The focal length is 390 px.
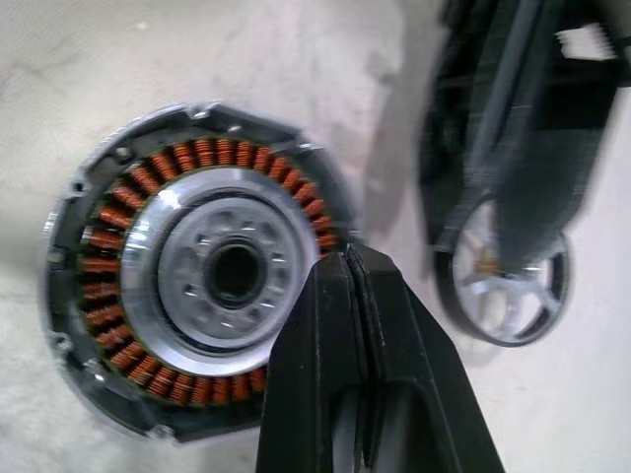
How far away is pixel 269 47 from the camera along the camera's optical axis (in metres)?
0.146

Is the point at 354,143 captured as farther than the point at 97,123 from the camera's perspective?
Yes

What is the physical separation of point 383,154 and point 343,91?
0.033 meters

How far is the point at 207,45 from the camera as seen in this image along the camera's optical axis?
0.431ft

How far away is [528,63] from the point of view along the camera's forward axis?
0.315 ft

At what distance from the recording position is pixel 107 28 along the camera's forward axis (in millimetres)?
113

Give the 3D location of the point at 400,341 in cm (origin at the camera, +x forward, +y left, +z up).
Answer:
(6.2, -1.5, -1.7)

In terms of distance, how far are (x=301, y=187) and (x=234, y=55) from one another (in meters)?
0.059

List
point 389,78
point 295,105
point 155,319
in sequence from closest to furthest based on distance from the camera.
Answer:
1. point 155,319
2. point 295,105
3. point 389,78

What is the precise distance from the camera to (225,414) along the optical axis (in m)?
0.105

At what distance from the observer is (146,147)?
100 millimetres

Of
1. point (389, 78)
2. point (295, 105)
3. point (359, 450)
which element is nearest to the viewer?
point (359, 450)

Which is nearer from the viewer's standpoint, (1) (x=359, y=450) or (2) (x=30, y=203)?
(1) (x=359, y=450)

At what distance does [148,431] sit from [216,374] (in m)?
0.024

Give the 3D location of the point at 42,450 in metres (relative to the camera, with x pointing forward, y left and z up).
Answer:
(0.102, 0.071, -0.057)

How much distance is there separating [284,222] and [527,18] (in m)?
0.080

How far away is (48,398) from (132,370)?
0.027 metres

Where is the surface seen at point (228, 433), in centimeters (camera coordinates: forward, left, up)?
(10.5, 2.2, -5.3)

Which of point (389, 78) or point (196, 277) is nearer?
point (196, 277)

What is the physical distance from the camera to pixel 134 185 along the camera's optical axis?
0.097 m

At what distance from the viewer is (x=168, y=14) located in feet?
0.406

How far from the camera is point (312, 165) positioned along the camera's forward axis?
0.121m
